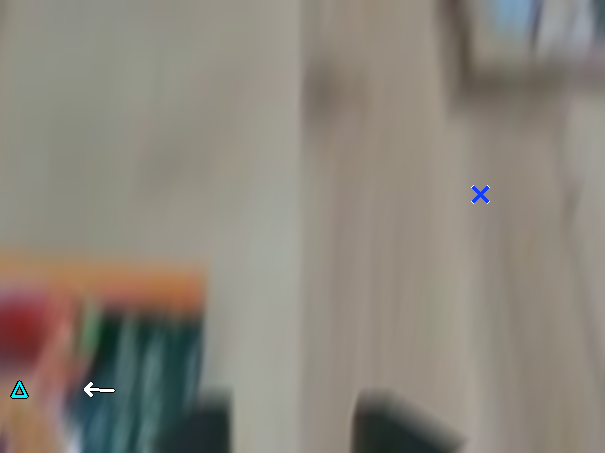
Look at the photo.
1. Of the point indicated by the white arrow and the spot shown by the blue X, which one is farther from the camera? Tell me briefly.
It would be the spot shown by the blue X.
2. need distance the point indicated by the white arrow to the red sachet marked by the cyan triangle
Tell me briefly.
14 millimeters
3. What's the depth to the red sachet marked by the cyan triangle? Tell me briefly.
173 millimeters, roughly.
